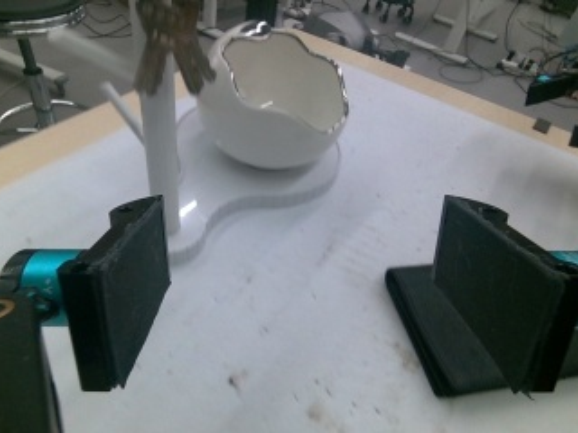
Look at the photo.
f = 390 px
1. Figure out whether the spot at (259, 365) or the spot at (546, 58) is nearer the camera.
The spot at (259, 365)
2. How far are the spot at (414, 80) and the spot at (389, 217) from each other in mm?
About 378 millimetres
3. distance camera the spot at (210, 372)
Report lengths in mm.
About 233 millimetres
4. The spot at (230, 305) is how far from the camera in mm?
About 269 millimetres
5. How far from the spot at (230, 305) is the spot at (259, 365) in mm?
About 46 millimetres
